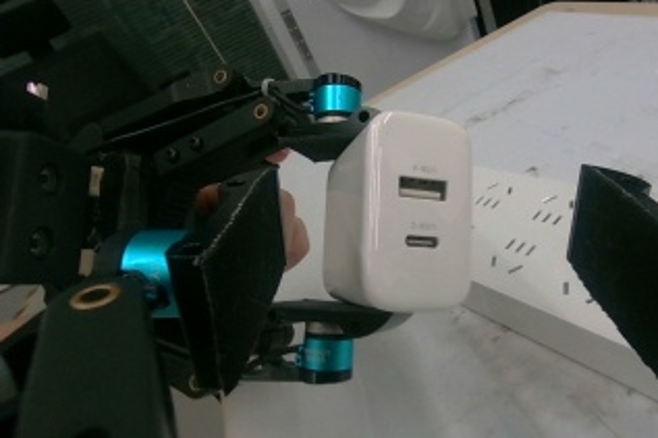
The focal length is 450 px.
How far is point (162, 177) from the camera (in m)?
0.156
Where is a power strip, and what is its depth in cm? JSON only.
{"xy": [530, 295], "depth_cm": 21.0}
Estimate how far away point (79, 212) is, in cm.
14.2
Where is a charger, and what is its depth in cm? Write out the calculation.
Position in the image: (397, 268)
Endpoints: (397, 113), (397, 310)
Span in pixels = 310 − 113 = 197 px
Actual span ≈ 4.8 cm
Distance from the camera = focal length × actual span / span in pixels = 450 × 4.8 / 197 = 11.0 cm
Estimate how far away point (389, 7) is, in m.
1.685
